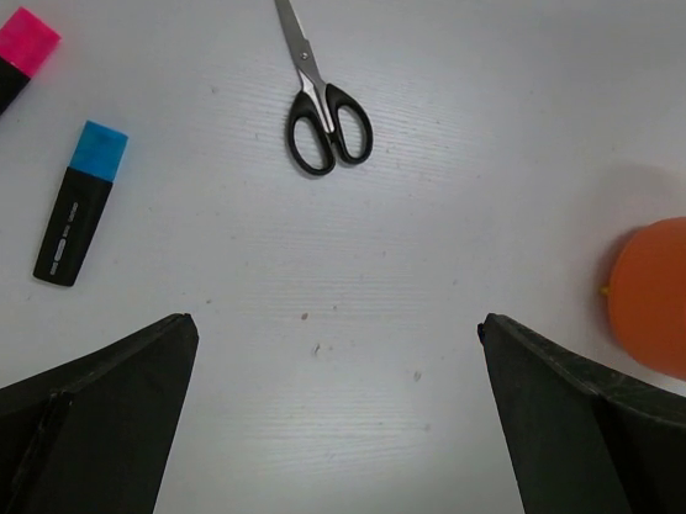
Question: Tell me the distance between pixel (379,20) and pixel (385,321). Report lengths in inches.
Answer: approx. 9.2 in

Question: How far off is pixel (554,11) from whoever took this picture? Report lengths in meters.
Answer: approx. 0.417 m

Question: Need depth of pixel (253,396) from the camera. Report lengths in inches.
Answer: approx. 14.0 in

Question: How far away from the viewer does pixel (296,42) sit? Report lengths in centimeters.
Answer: approx. 35.2 cm

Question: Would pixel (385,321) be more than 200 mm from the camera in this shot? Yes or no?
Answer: yes

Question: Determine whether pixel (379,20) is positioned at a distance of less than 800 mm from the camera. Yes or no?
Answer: yes

